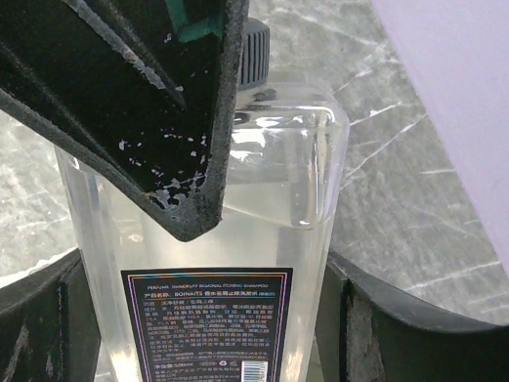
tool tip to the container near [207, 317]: 35 mm
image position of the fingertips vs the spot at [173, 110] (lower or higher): lower
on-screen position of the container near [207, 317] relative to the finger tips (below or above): below
